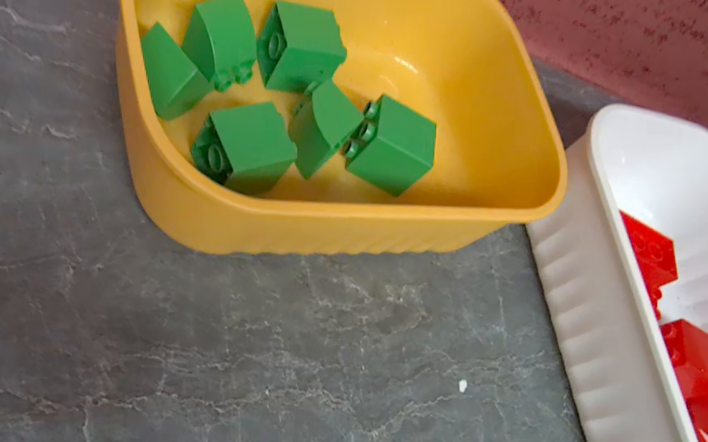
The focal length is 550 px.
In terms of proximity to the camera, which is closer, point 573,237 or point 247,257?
point 247,257

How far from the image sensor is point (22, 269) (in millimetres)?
221

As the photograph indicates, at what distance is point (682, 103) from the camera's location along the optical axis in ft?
2.084

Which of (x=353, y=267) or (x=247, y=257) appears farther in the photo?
(x=353, y=267)

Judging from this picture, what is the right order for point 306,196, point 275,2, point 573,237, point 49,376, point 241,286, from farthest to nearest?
point 573,237 > point 275,2 > point 306,196 > point 241,286 > point 49,376

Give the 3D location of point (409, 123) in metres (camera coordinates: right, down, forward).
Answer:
(0.027, -0.049, 0.347)

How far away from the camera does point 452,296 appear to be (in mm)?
359

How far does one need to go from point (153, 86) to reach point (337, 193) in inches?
4.66

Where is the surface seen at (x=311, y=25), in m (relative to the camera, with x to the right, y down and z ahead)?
(-0.028, -0.102, 0.342)

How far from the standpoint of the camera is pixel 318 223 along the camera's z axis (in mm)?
255

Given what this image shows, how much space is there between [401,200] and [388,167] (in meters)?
0.028

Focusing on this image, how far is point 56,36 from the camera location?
286 millimetres

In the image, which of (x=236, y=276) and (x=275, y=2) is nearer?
(x=236, y=276)

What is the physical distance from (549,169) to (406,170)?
78 mm

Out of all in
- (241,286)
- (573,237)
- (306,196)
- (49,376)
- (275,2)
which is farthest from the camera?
(573,237)

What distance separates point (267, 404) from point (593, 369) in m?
0.202

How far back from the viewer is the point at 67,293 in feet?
0.747

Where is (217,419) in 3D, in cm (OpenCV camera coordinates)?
(-6.2, 8.5, 24.0)

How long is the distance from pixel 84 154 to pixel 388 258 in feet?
0.592

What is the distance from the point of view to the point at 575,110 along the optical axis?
52.5 centimetres

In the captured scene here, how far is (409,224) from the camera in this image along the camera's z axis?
0.283 metres

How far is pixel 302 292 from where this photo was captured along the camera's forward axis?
0.981ft

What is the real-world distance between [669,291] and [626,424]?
6.60 inches
